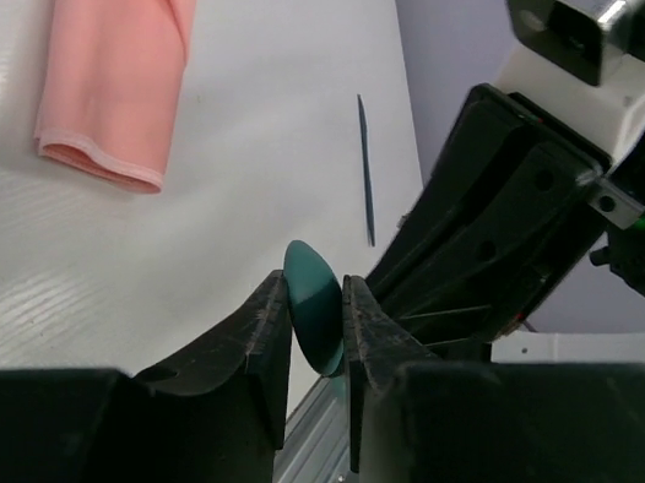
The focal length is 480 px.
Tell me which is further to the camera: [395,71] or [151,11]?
[395,71]

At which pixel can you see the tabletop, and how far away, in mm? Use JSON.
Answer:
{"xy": [272, 61], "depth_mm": 429}

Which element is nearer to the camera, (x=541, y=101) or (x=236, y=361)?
(x=236, y=361)

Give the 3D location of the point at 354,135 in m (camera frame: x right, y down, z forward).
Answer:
(0.039, -0.128, 0.576)

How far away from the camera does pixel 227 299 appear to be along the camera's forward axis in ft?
1.224

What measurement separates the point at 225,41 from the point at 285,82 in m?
0.084

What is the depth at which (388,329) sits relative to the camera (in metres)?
0.095

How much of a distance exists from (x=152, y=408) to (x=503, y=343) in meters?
0.562

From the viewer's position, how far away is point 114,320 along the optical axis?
0.938 feet

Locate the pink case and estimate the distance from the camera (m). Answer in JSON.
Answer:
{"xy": [117, 50], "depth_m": 0.266}

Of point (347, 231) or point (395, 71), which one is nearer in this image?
point (347, 231)

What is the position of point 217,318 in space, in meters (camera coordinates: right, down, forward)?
(-0.078, 0.057, 0.363)

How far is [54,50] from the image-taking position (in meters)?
0.238

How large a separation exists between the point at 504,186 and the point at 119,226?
0.221 metres

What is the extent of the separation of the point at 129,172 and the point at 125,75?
2.18 inches

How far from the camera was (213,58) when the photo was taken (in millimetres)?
363

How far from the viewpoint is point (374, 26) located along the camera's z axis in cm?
63.6

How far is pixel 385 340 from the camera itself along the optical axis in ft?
0.297

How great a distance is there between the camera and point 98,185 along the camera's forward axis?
27.7cm
